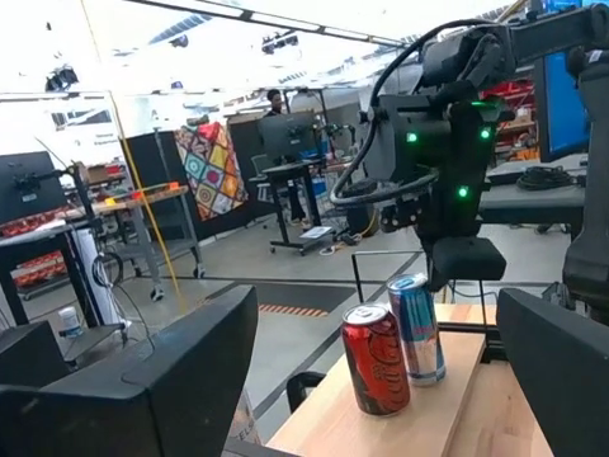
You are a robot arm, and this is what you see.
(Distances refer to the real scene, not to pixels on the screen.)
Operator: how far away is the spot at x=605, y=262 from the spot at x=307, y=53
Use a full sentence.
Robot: distance from the spot at x=307, y=53 to the spot at x=605, y=262 is roughly 583.5 centimetres
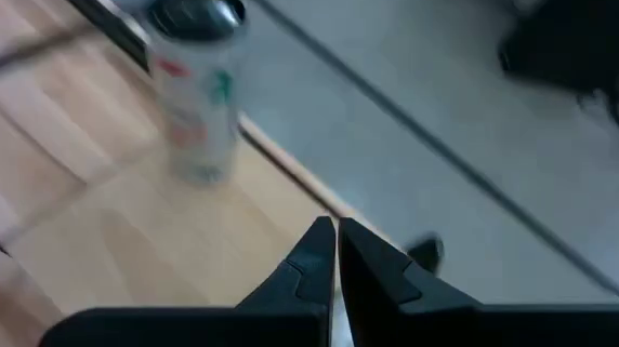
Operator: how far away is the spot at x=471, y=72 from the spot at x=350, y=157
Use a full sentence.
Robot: distance from the spot at x=350, y=157 to the spot at x=471, y=72 is roughly 99.5 centimetres
